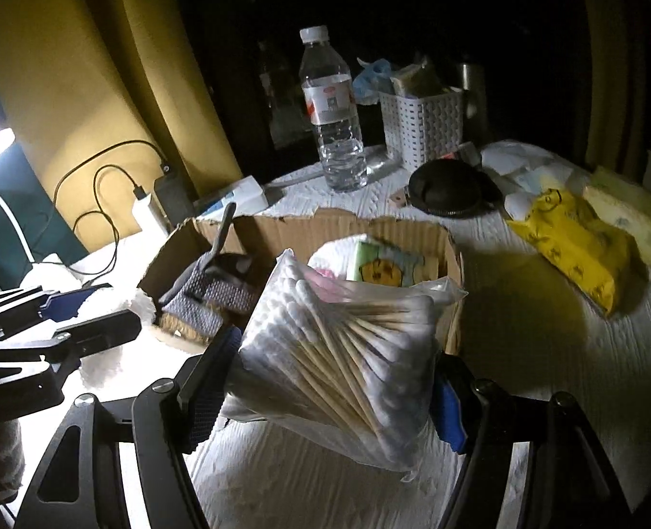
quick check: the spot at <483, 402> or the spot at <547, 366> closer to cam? I'd say the spot at <483, 402>.
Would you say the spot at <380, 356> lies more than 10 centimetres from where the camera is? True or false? False.
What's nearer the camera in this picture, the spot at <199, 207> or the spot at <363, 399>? Should be the spot at <363, 399>.
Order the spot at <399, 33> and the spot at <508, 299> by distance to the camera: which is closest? The spot at <508, 299> is closer.
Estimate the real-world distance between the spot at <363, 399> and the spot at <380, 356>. Roughly 1.4 centimetres.
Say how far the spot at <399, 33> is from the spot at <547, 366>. My estimate is 49.9 centimetres.
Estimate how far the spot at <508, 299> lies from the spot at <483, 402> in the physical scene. Roughly 20.0 centimetres.
